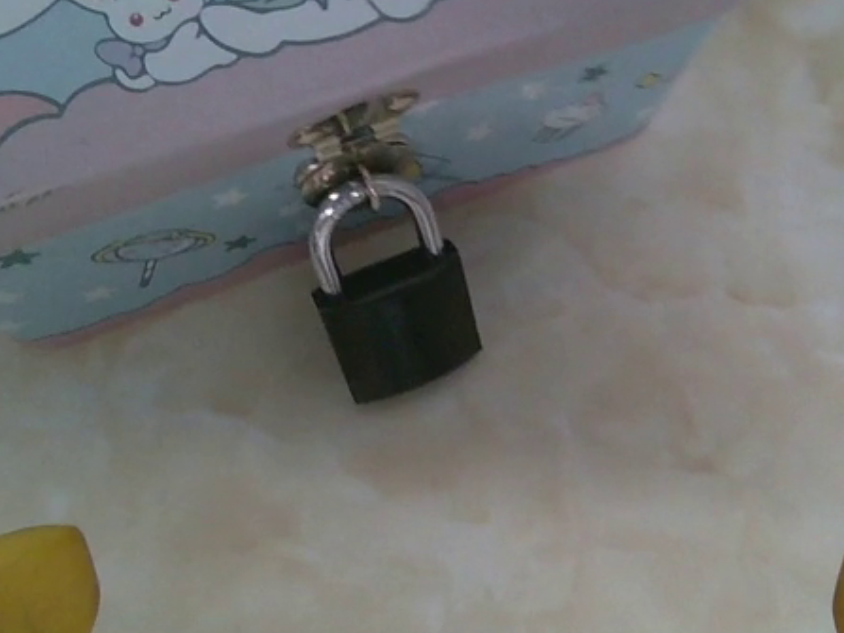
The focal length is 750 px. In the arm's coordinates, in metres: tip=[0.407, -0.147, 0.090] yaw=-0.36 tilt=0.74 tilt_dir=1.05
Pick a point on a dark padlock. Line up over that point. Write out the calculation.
Dark padlock: pixel (399, 316)
Spot straight below the gripper: (417, 544)
Gap right in the image ~ -0.007 m
Gap up in the image ~ 0.047 m
Image right, in the arm's axes = (cos(yaw), sin(yaw)) = (cos(-0.36), sin(-0.36)) = (0.936, -0.352)
Image up, in the arm's axes = (-sin(yaw), cos(yaw)) = (0.352, 0.936)
Move = gap right * image right + gap up * image up = -0.007 * (0.936, -0.352) + 0.047 * (0.352, 0.936) = (0.010, 0.046) m
Goal = tip + move = (0.407, -0.147) + (0.010, 0.046) = (0.417, -0.101) m
Distance to move = sqrt(0.010**2 + 0.046**2) = 0.047 m
Lined up already (within 0.02 m)? 0.047 >= 0.02, so no
